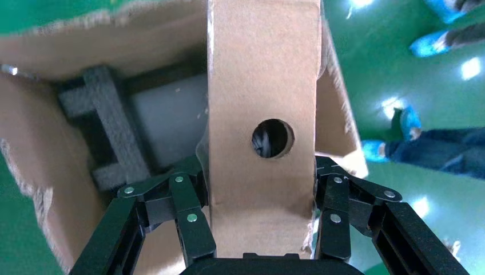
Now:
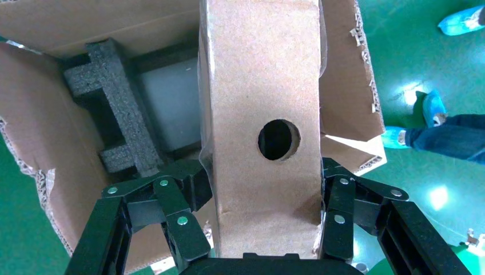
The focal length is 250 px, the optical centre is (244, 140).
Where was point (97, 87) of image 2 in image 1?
[91, 109]
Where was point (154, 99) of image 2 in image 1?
[145, 118]
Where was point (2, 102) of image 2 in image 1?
[4, 127]
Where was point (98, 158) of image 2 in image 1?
[91, 178]
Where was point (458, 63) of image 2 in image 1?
[429, 82]
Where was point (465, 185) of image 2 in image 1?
[442, 195]
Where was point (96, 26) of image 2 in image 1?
[92, 54]
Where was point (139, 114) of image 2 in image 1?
[131, 134]
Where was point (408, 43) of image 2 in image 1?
[383, 63]
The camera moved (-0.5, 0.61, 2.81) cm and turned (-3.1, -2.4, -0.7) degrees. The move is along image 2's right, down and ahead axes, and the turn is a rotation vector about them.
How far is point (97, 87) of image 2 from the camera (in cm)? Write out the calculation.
Match in image 1: (91, 109)
Lens distortion: small
Without the rotation = (91, 109) rotated by (3.1, 2.4, 0.7) degrees = (104, 94)
Shift in x = 104 - 97 = 7 px, too small to triangulate
Depth by eye: about 38.7 cm
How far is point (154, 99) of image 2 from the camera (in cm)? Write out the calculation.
Match in image 1: (145, 118)
Lens distortion: small
Without the rotation = (145, 118) rotated by (3.1, 2.4, 0.7) degrees = (157, 104)
Shift in y = 104 - 99 = 5 px, too small to triangulate
Depth by eye: about 50.6 cm
